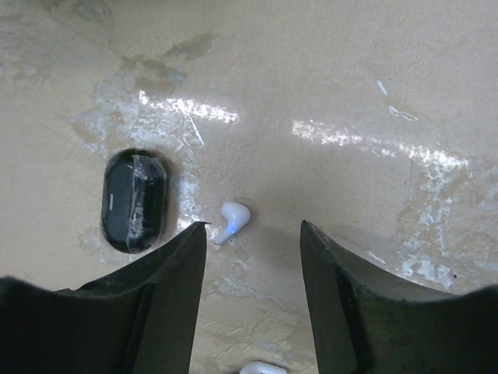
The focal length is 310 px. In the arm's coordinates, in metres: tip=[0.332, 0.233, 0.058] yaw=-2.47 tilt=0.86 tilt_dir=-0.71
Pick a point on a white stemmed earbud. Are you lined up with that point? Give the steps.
White stemmed earbud: pixel (237, 214)
Spot straight below the gripper: (267, 217)
Error right in the image ≈ -0.018 m
Error up in the image ≈ 0.002 m
Image right, in the arm's axes = (cos(yaw), sin(yaw)) = (cos(-2.47), sin(-2.47)) = (-0.783, -0.622)
Image up, in the arm's axes = (-sin(yaw), cos(yaw)) = (0.622, -0.783)
Move = error right × image right + error up × image up = -0.018 × (-0.783, -0.622) + 0.002 × (0.622, -0.783) = (0.015, 0.010) m
Goal = tip + move = (0.332, 0.233) + (0.015, 0.010) = (0.347, 0.243) m
Distance to move = √(0.015² + 0.010²) = 0.018 m
Lined up (within 0.02 m)? 0.018 < 0.02, so yes
